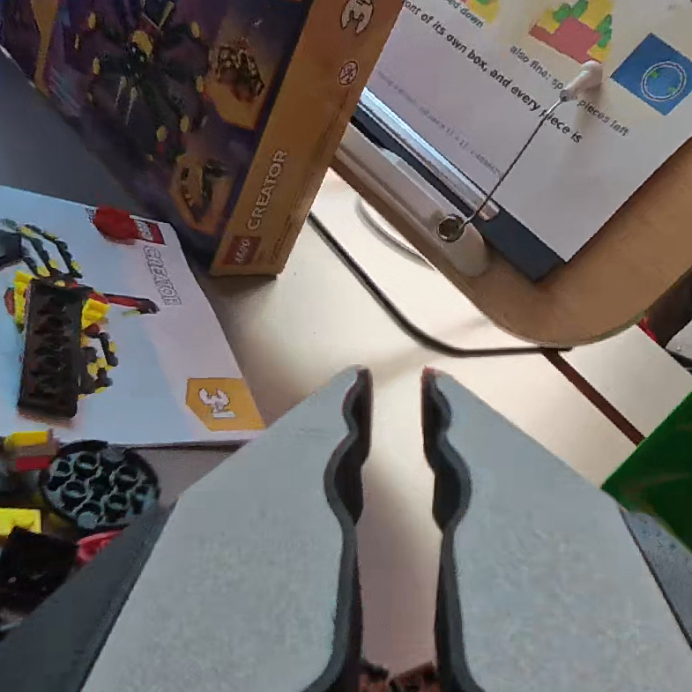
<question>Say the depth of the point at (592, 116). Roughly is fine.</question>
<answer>Estimated at 31 cm.</answer>
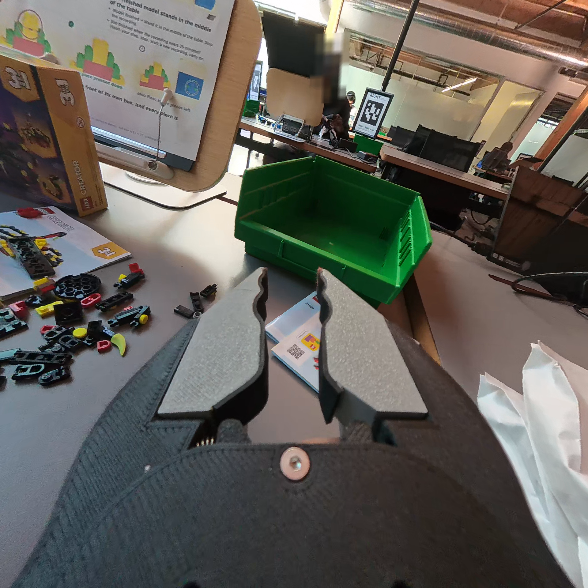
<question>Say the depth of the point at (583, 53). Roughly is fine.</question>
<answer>Estimated at 430 cm.</answer>
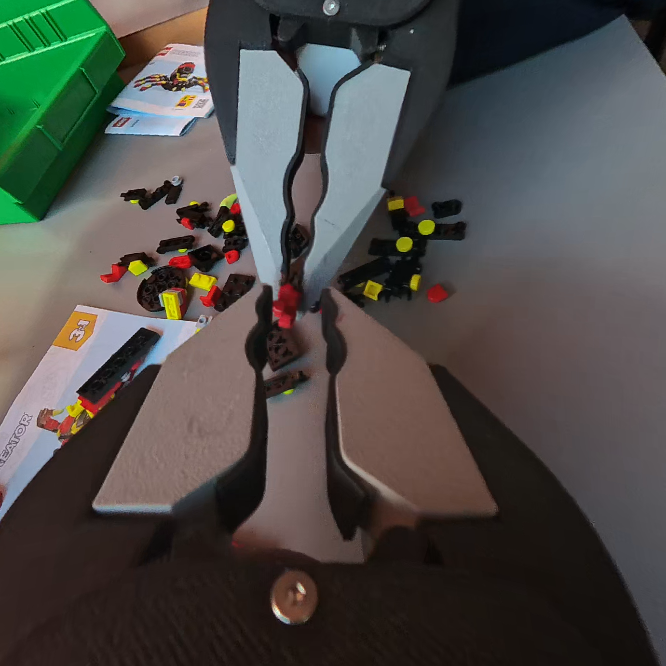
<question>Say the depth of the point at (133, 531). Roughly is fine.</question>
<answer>Estimated at 6 cm.</answer>
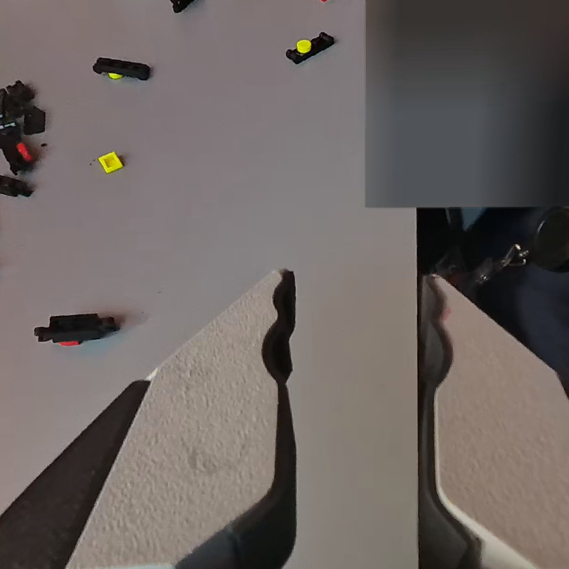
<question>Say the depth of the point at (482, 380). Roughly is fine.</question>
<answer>Estimated at 9 cm.</answer>
